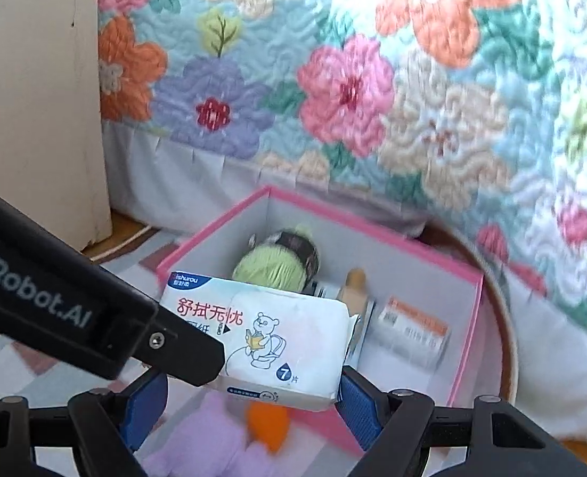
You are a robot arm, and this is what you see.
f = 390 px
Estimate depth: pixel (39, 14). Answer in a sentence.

Along the camera's viewing axis, pixel (39, 14) is 0.288 meters out.

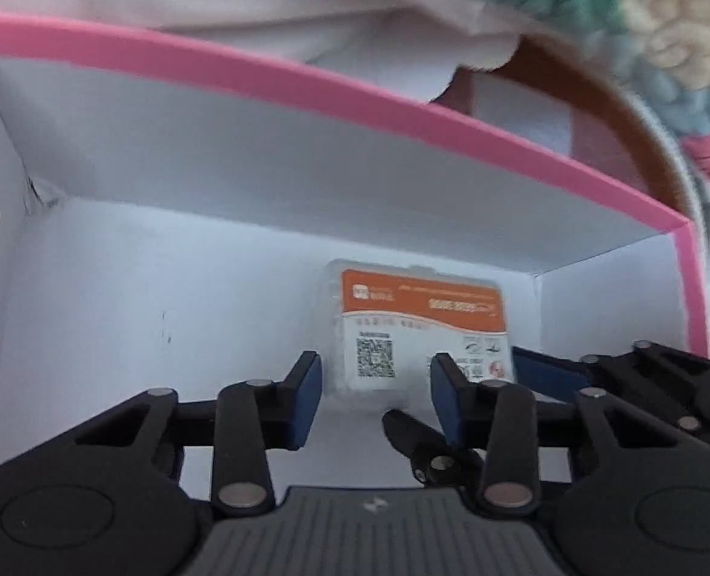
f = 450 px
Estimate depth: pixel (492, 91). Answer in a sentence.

Along the camera's viewing axis, pixel (492, 91) is 0.190 meters out.

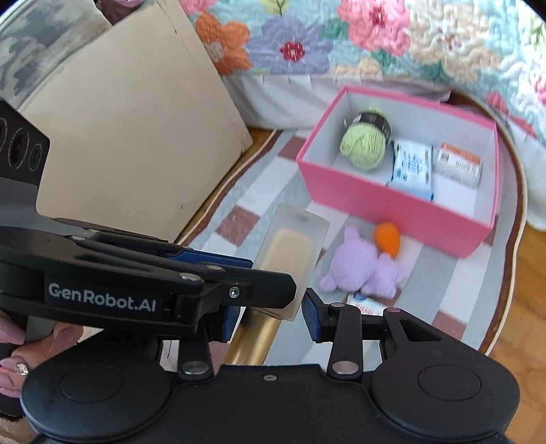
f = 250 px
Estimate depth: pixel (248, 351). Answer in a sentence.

Along the camera's viewing axis, pixel (248, 351) is 0.115 meters out.

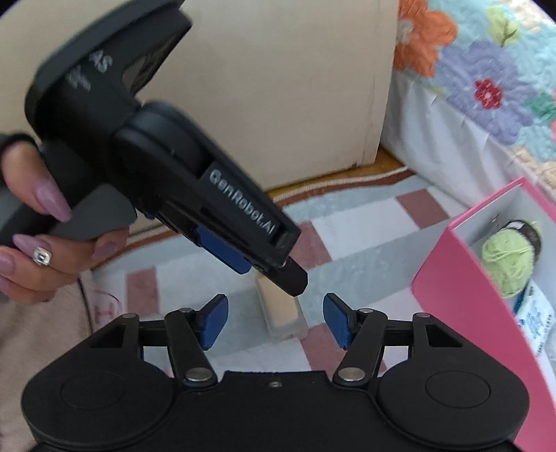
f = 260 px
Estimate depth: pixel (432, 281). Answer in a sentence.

Along the camera's viewing axis, pixel (432, 281) is 0.189 meters out.

